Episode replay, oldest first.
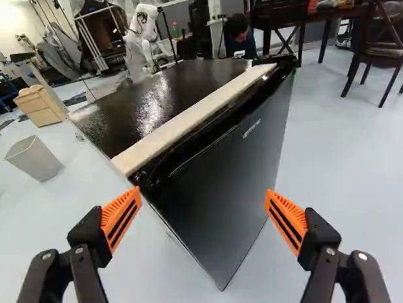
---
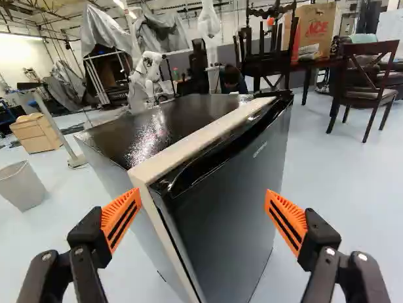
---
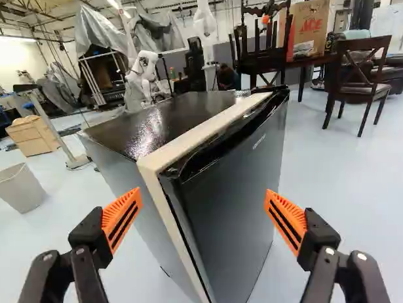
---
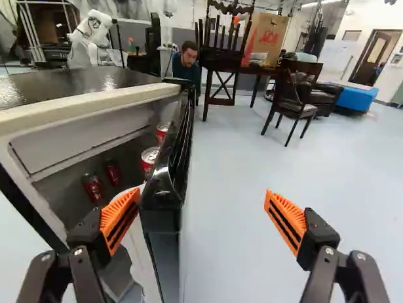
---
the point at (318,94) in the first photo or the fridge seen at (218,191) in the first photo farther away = point at (318,94) in the first photo
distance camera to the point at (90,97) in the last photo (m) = 0.3
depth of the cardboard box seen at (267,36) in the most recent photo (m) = 2.2
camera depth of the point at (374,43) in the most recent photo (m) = 4.7
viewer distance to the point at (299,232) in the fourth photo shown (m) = 0.1
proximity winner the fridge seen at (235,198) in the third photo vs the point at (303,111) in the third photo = fridge seen at (235,198) in the third photo
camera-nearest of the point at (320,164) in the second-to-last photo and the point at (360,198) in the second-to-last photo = point at (360,198) in the second-to-last photo
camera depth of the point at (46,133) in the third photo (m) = 2.8
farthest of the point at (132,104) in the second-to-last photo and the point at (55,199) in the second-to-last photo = point at (132,104) in the second-to-last photo
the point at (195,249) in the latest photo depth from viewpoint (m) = 0.8
